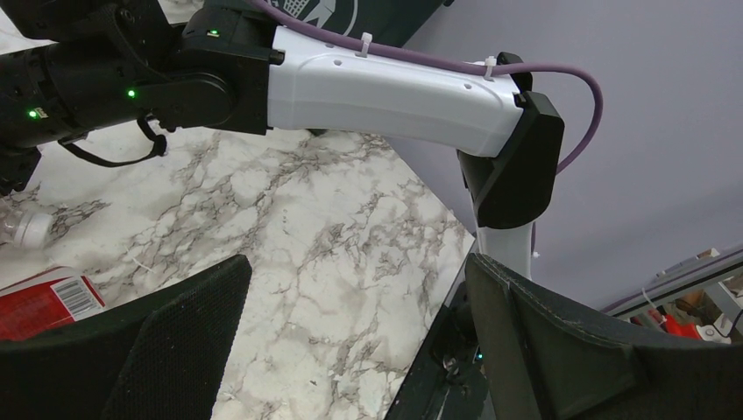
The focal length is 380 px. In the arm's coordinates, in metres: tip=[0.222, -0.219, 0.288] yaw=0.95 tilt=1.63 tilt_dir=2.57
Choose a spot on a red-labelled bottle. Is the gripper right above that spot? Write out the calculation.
Red-labelled bottle: pixel (44, 302)
Going straight down, the gripper lands: below the picture
Gap right in the picture ≈ -0.115 m
Gap up in the picture ≈ 0.046 m
Picture right, in the arm's axes = (cos(yaw), sin(yaw)) = (cos(0.95), sin(0.95)) = (0.582, 0.813)
Picture up, in the arm's axes = (-sin(yaw), cos(yaw)) = (-0.813, 0.582)
Move = gap right × picture right + gap up × picture up = -0.115 × (0.582, 0.813) + 0.046 × (-0.813, 0.582) = (-0.104, -0.067) m
Goal = tip + move = (0.222, -0.219) + (-0.104, -0.067) = (0.118, -0.286) m
Distance to move = √((-0.104)² + (-0.067)²) = 0.124 m
Lined up (within 0.02 m)? 0.124 ≥ 0.02, so no
